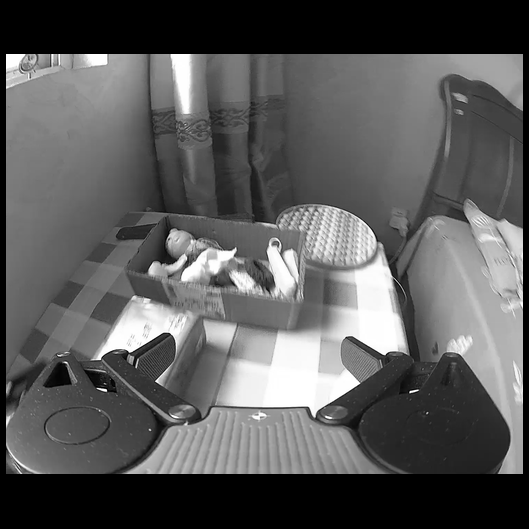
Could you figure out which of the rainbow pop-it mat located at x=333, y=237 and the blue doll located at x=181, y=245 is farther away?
rainbow pop-it mat

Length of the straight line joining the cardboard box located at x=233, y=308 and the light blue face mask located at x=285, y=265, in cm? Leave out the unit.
8.4

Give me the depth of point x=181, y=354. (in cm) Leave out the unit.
22.8

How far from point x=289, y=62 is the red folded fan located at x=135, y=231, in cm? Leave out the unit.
86.0

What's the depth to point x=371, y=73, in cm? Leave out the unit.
73.2

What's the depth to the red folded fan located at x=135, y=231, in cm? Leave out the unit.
45.8

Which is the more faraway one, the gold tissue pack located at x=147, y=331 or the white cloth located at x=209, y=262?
white cloth

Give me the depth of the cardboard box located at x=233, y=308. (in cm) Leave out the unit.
30.1

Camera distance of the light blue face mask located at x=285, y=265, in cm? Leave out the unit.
32.3

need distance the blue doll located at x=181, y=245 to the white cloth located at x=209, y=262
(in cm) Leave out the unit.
6.8

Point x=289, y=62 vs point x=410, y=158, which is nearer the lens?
point x=289, y=62

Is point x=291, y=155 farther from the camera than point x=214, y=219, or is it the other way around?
point x=291, y=155

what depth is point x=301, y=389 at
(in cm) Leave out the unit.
26.0

